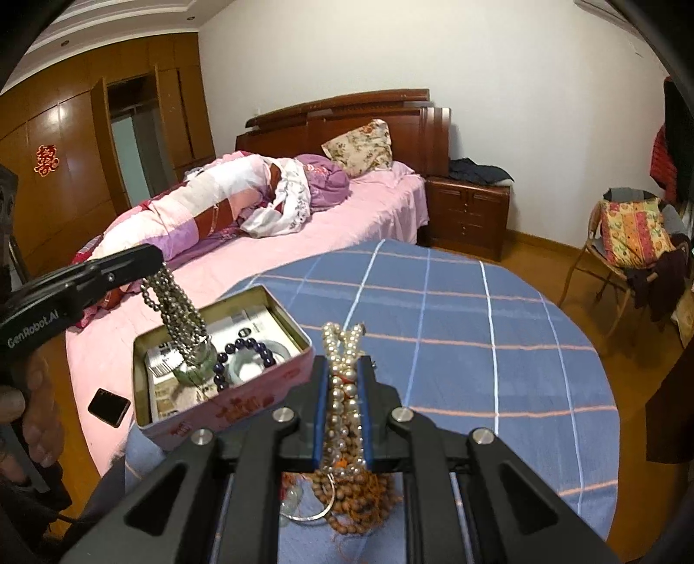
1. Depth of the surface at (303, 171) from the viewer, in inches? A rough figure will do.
45in
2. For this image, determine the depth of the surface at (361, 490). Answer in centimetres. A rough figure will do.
16cm
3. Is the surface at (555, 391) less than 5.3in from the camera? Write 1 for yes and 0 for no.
0
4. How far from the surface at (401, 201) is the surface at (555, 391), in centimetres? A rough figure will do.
119cm
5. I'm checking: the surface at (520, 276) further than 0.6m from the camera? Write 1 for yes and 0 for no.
1
